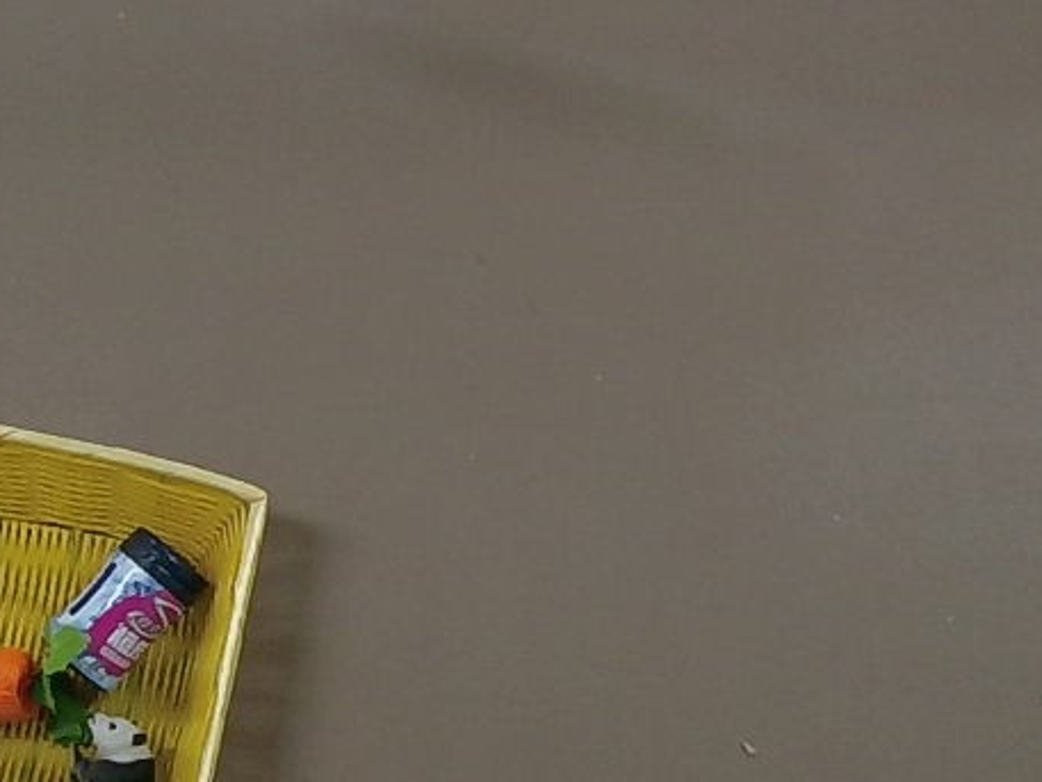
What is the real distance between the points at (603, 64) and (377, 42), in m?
0.134
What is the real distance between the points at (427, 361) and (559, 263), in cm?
9.6
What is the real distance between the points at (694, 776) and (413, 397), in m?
0.265
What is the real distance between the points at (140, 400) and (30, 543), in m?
0.101
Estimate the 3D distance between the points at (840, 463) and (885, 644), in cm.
10.5
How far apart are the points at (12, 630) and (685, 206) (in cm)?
45.2
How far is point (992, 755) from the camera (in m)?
0.866
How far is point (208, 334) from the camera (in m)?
0.895
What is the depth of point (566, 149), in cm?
91.7
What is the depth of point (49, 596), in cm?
86.2
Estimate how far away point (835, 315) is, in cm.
89.9
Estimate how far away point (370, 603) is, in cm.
87.4
